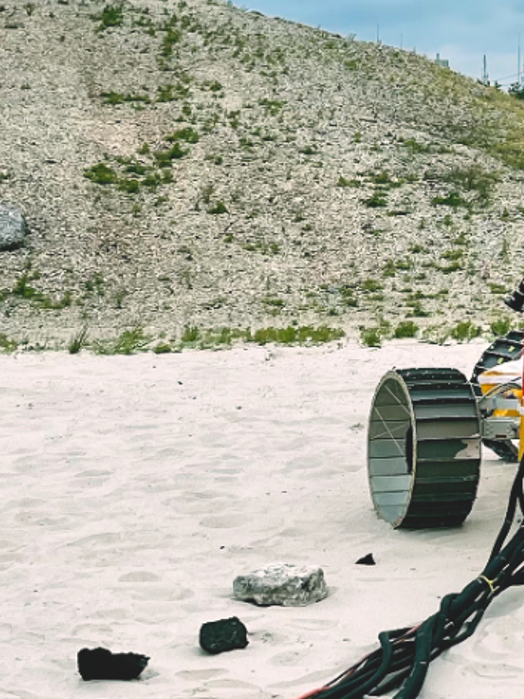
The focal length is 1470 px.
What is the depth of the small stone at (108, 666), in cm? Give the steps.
Edges: (77, 663), (148, 663)
True size: about 27.9 cm
Size in the image = 148 - 77 = 71 px
Distance = focal length * true size / size in the image = 1470 * 27.9 / 71 = 577.6 cm
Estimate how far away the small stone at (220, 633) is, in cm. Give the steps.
Edges: (198, 640), (247, 630)
True size: about 20.6 cm
Size in the image = sqrt((247 - 198)^2 + (640 - 630)^2) = 50 px
Distance = focal length * true size / size in the image = 1470 * 20.6 / 50 = 605.6 cm
